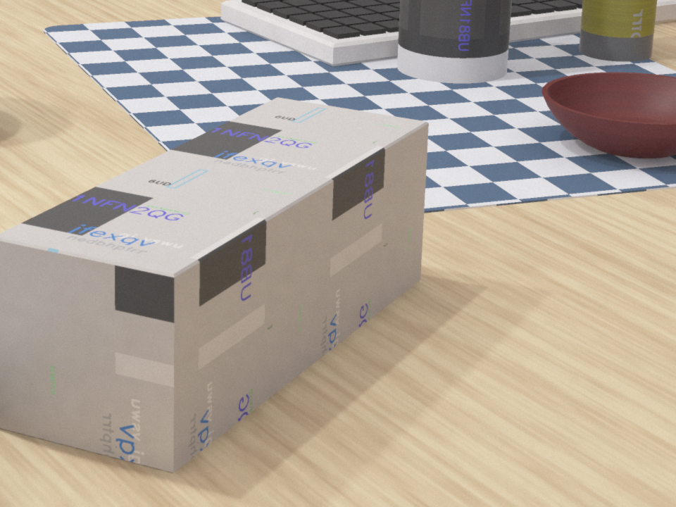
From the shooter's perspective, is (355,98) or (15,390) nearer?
(15,390)

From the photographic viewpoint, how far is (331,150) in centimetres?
72.0

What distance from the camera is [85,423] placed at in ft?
2.04

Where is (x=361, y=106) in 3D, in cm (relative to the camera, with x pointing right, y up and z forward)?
(1.3, 8.1, 103.4)

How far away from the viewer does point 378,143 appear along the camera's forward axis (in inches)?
28.77

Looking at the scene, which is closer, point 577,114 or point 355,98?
point 577,114

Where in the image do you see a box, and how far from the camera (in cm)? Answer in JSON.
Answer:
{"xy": [206, 279], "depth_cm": 60.9}

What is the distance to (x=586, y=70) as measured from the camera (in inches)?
44.35

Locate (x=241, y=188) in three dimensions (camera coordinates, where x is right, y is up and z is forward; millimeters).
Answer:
(-35, 23, 672)

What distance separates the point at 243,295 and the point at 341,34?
508 millimetres

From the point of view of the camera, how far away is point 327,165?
70.2cm

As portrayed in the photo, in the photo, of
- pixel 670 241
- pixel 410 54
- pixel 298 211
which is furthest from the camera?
pixel 410 54

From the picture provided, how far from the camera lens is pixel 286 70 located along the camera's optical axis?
110.4cm

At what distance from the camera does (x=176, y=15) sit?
1.23 metres

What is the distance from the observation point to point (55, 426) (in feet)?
2.06

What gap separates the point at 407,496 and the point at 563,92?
1.442 feet

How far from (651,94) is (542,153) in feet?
0.30

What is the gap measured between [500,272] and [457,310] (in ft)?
0.16
